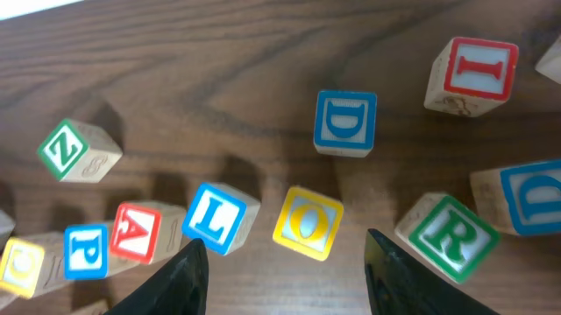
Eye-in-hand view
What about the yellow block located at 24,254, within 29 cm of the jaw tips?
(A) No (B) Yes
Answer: (B)
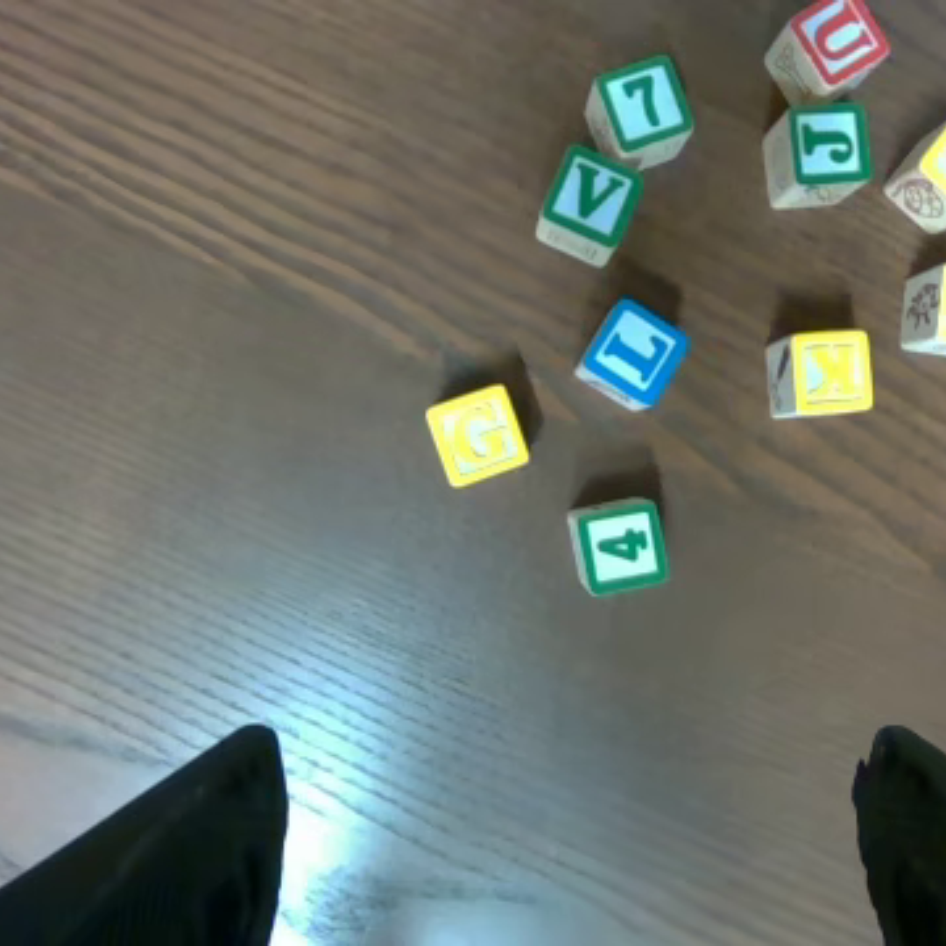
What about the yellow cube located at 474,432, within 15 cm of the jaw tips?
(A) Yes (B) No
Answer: (B)
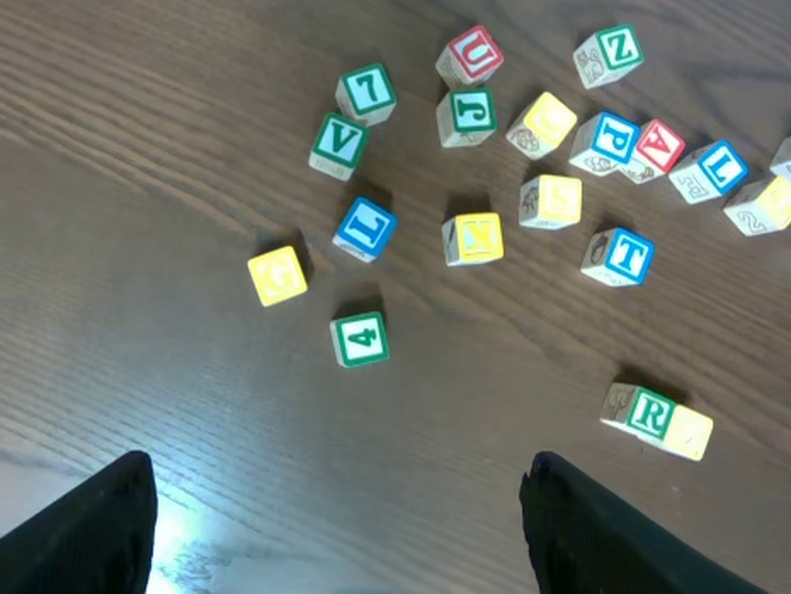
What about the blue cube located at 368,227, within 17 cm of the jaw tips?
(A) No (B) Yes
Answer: (A)
